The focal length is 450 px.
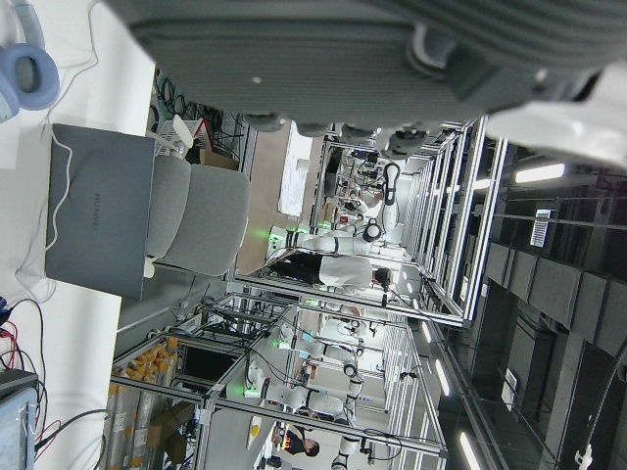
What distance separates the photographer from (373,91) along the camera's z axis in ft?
0.334

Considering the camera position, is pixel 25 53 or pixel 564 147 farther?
pixel 25 53

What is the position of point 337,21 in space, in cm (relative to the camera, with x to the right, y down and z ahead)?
(0.4, -3.9, 8.3)

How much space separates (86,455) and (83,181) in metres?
0.660

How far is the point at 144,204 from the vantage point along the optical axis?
87.5 centimetres

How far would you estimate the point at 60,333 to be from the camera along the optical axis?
95.4 centimetres

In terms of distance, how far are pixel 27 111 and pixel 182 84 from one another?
2.862 feet

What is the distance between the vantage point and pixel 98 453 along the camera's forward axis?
1.108 metres

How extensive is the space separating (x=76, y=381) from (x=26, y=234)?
1.201 feet

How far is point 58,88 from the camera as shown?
811 millimetres

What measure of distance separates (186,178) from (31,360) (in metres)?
0.576

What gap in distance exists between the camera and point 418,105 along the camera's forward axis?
10.5 cm

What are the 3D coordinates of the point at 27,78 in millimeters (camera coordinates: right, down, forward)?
(-494, -266, 777)

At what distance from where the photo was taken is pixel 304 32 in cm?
8.6

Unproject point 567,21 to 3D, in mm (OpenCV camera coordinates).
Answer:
(39, -33, 70)

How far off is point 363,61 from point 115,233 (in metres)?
0.888

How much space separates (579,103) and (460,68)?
0.092ft

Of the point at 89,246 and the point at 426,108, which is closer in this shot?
the point at 426,108

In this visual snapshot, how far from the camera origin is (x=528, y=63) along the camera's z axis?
7.7cm

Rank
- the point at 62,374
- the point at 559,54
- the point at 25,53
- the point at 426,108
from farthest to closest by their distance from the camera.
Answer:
the point at 62,374
the point at 25,53
the point at 426,108
the point at 559,54

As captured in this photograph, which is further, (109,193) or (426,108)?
(109,193)

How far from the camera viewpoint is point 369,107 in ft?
0.357

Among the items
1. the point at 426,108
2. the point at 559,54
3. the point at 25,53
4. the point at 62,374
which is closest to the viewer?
the point at 559,54
